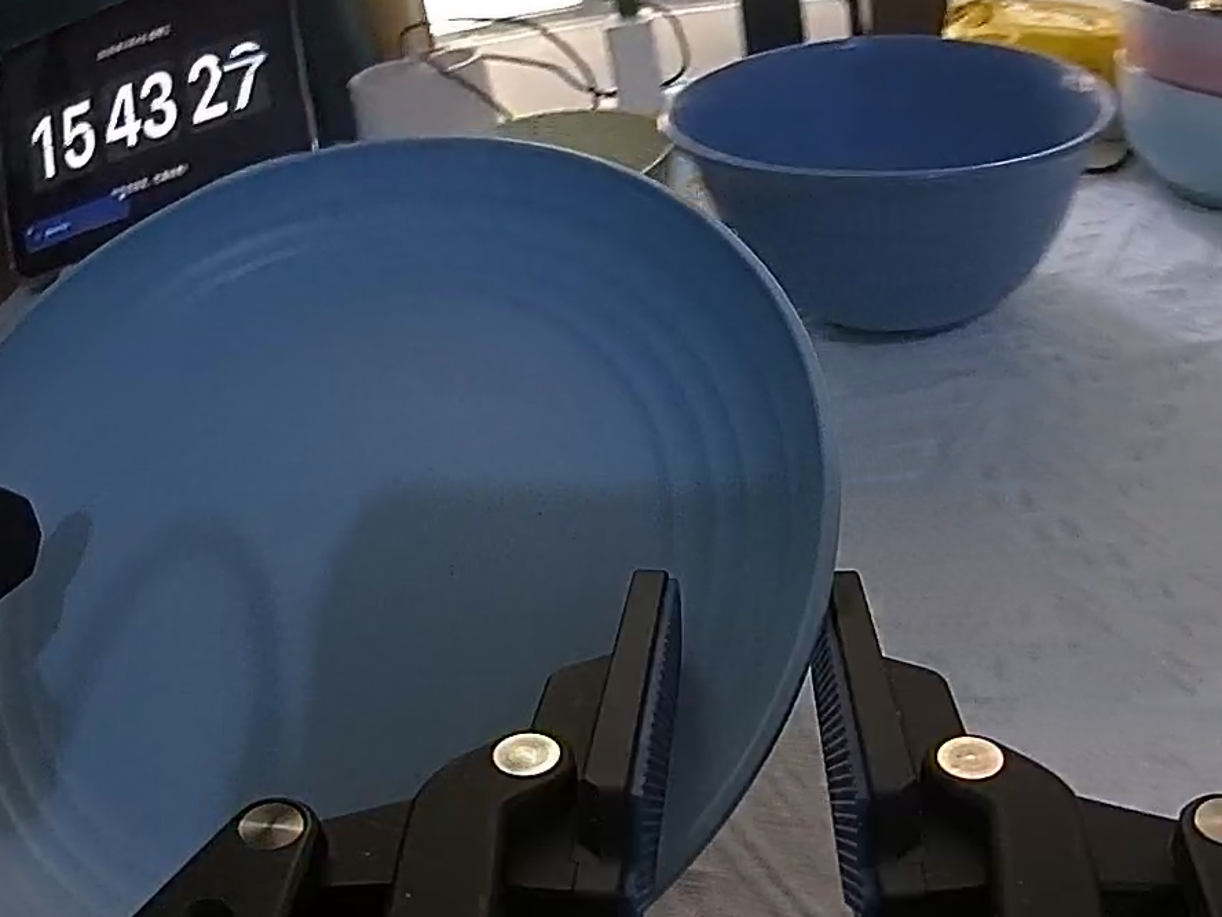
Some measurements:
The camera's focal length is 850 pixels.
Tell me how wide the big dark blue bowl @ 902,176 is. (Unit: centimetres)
about 11.8 cm
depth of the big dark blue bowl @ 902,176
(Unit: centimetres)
about 22.9 cm
